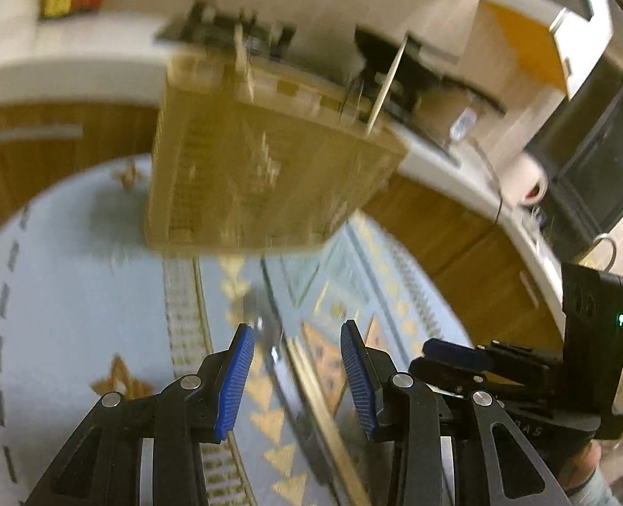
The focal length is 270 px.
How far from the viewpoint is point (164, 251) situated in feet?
0.673

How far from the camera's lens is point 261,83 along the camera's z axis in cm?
17.9

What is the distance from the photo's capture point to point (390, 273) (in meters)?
0.342

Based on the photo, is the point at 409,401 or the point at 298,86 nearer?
the point at 409,401

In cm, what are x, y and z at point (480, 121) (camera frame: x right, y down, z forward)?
(92.7, -72.2, 116.1)

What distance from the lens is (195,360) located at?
17.0 centimetres

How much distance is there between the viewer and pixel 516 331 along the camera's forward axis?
2.659 feet

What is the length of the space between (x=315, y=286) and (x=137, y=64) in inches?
11.36

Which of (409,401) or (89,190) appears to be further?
(89,190)

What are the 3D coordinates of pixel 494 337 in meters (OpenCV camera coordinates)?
(0.741, 0.328, 0.879)

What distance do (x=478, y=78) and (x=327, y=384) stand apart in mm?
1456

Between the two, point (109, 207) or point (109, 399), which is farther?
point (109, 207)

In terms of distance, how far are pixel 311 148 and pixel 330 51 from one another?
2.746 feet

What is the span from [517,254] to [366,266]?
839 millimetres

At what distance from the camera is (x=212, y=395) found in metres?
0.070

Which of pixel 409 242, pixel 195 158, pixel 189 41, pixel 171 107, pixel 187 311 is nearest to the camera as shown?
pixel 171 107

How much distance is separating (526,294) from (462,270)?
28.5cm

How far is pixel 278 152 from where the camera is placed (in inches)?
6.41

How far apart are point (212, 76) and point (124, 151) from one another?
7.09 inches

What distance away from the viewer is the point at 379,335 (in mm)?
269

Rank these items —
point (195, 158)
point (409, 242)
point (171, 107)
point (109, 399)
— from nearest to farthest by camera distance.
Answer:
point (109, 399), point (171, 107), point (195, 158), point (409, 242)

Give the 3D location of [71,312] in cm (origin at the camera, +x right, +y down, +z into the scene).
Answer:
(-17.1, 4.1, 13.6)

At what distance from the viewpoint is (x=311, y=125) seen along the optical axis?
15.1 centimetres
